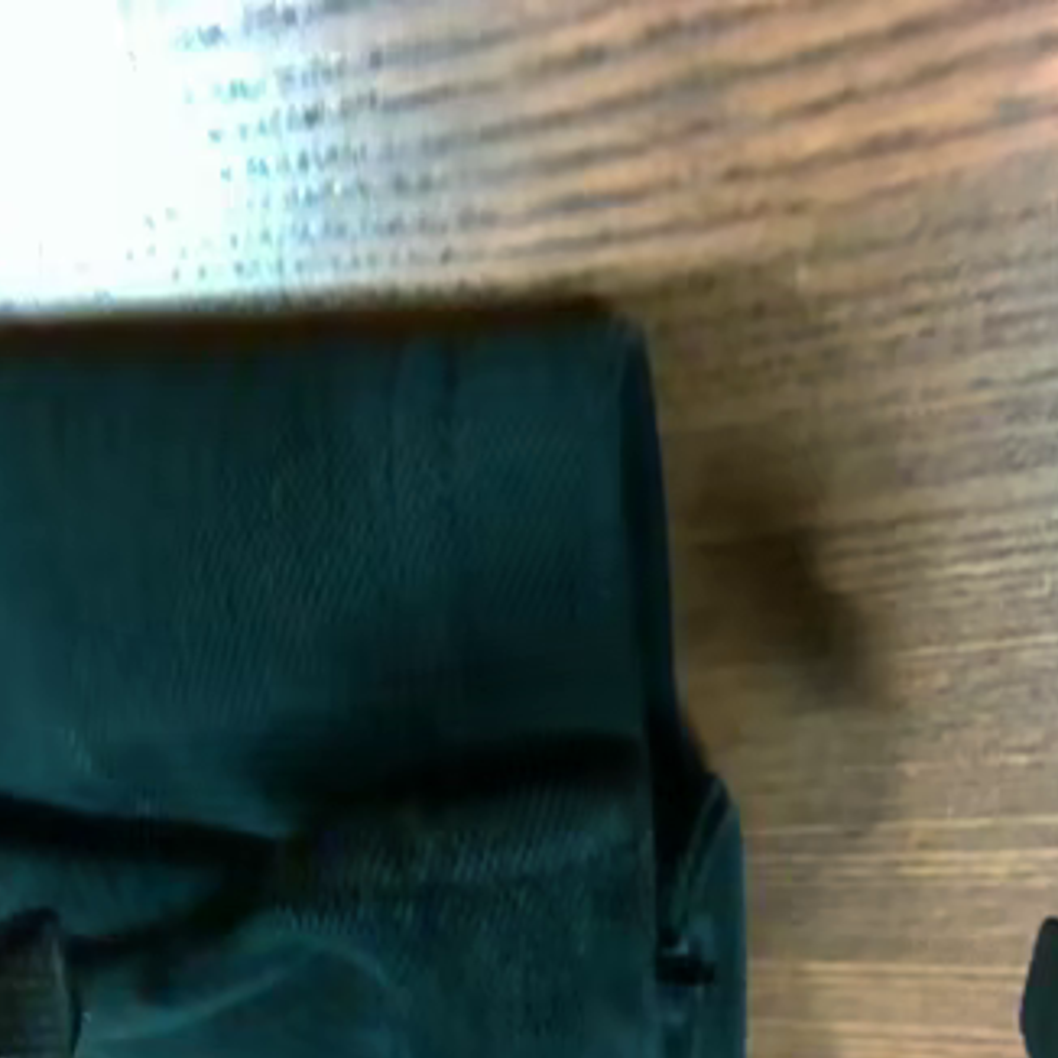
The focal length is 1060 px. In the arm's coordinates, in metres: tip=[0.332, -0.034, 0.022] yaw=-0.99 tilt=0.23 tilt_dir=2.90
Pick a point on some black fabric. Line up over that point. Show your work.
Black fabric: at (147, 634)
Where the gripper would land: (591, 879)
Offset right in the picture ≈ -0.048 m
Offset up in the picture ≈ 0.017 m
Picture right, in the arm's axes = (cos(yaw), sin(yaw)) = (cos(-0.99), sin(-0.99)) = (0.549, -0.836)
Picture up, in the arm's axes = (-sin(yaw), cos(yaw)) = (0.836, 0.549)
Move = offset right * picture right + offset up * picture up = -0.048 * (0.549, -0.836) + 0.017 * (0.836, 0.549) = (-0.012, 0.049) m
Goal = tip + move = (0.332, -0.034) + (-0.012, 0.049) = (0.320, 0.015) m
Length of the move = sqrt((-0.012)^2 + 0.049^2) = 0.050 m
Lined up already (within 0.02 m)? 0.050 >= 0.02, so no
